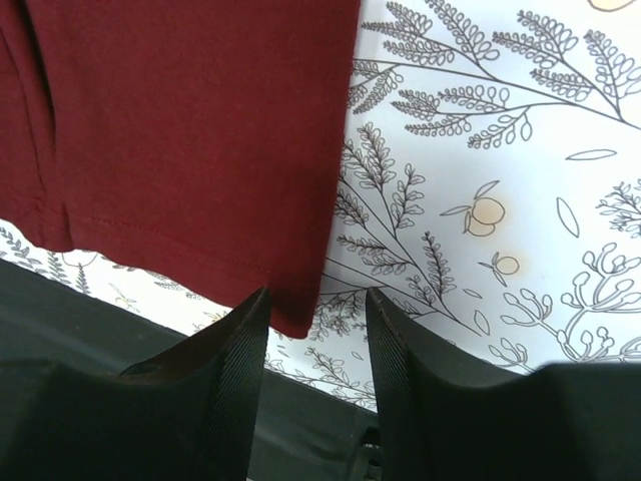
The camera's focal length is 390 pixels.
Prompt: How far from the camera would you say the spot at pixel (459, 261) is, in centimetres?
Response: 13.2

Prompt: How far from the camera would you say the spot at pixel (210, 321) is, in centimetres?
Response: 19.5

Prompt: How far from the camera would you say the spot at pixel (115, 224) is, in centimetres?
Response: 17.3

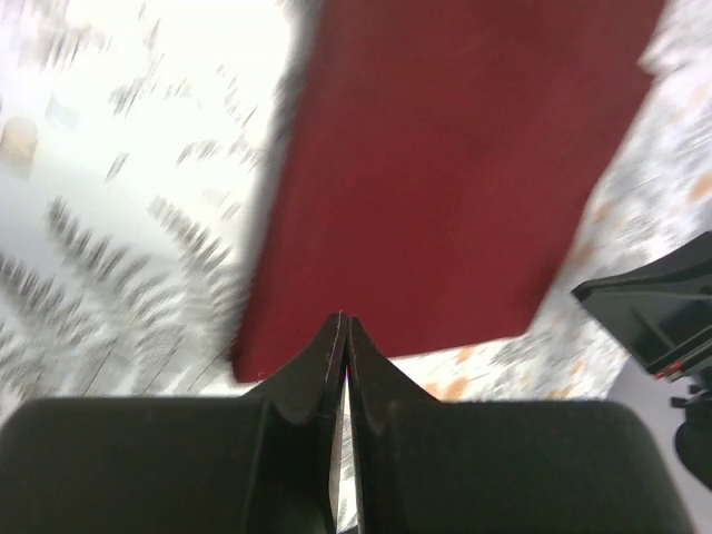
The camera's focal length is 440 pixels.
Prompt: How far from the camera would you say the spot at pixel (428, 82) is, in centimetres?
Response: 18.4

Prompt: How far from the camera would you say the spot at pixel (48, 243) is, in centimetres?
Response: 13.2

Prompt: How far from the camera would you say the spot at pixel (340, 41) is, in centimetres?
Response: 15.8

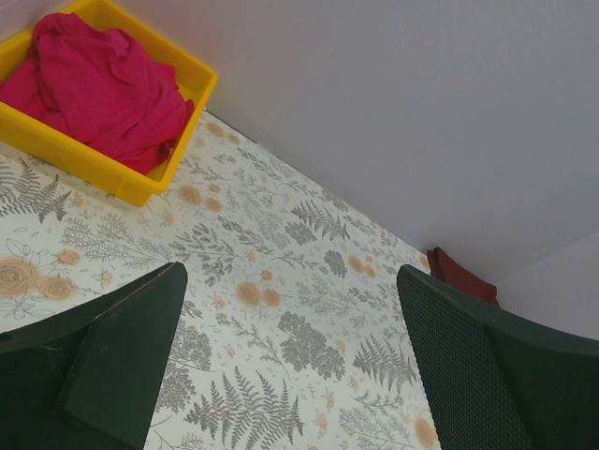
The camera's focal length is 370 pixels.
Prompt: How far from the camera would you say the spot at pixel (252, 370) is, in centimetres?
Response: 46.3

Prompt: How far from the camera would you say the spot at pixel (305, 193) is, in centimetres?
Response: 78.7

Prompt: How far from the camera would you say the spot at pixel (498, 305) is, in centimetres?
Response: 102.3

